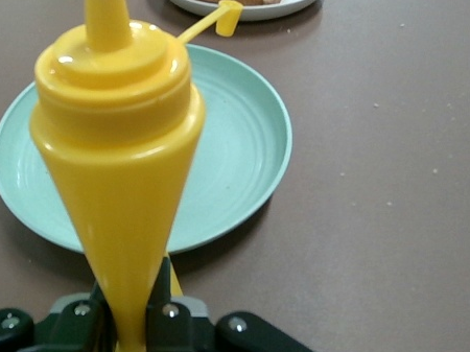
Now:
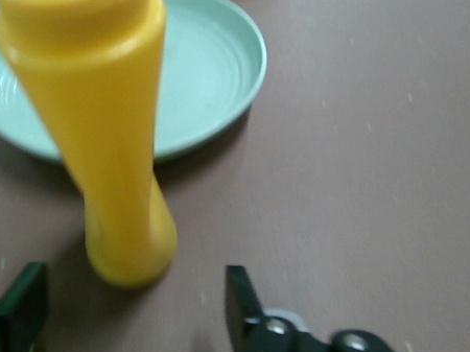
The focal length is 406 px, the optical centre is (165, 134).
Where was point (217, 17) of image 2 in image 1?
[239, 77]
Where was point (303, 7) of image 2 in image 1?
[328, 66]
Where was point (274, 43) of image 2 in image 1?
[295, 105]
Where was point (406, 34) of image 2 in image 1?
[436, 100]
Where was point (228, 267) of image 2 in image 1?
on the gripper
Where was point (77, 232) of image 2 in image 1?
hidden
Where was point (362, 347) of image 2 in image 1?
on the gripper
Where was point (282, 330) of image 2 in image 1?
on the gripper
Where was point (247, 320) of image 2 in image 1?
on the gripper
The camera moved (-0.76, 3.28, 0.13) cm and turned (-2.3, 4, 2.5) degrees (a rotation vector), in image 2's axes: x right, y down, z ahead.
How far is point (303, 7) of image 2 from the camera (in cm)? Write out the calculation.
In image 1: (328, 66)
Lens distortion: small
Corrected for the turn = (328, 66) rotated by (2.3, -4, -2.5) degrees = (294, 45)
Parallax in y = 45 - 7 = 38 px
Pixels from centre = 45 - 134 = -89 px
Depth = (focal length × move down - pixels from centre × move ahead) / parallax = (406 × 3.28 - (-89) × 0.13) / 38 = (1331.68 - (-11.57)) / 38 = 1343.25 / 38 = 35.3 cm
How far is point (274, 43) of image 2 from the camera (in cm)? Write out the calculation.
In image 1: (295, 105)
Lens distortion: small
Corrected for the turn = (295, 105) rotated by (2.3, -4, -2.5) degrees = (263, 84)
Parallax in y = 84 - 43 = 41 px
Pixels from centre = 84 - 134 = -50 px
Depth = (focal length × move down - pixels from centre × move ahead) / parallax = (406 × 3.28 - (-50) × 0.13) / 41 = (1331.68 - (-6.5)) / 41 = 1338.18 / 41 = 32.6 cm
